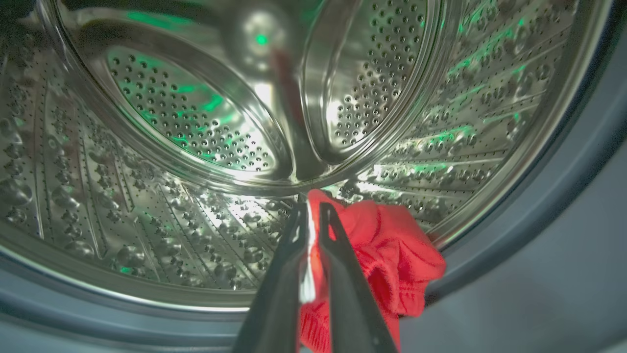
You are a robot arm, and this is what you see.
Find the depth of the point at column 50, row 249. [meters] 0.153 m
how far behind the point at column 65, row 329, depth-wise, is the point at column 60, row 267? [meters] 0.020 m
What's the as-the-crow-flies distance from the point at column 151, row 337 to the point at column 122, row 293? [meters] 0.038 m
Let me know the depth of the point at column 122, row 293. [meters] 0.166 m
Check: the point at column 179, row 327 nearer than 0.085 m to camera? No
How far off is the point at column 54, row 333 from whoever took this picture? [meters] 0.126 m
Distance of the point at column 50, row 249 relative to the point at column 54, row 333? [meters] 0.057 m
